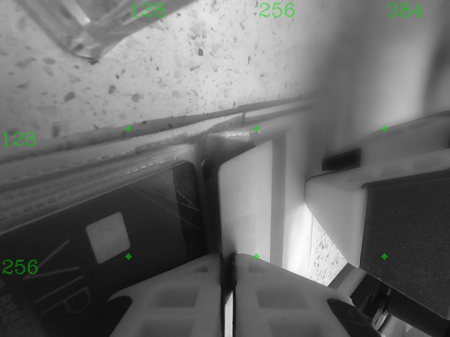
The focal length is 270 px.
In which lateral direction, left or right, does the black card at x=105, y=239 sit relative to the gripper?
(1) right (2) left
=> 2
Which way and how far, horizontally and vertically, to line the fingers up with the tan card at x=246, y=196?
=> right: 0.006 metres, then up: 0.018 metres
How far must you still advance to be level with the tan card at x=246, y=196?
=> 0.018 metres
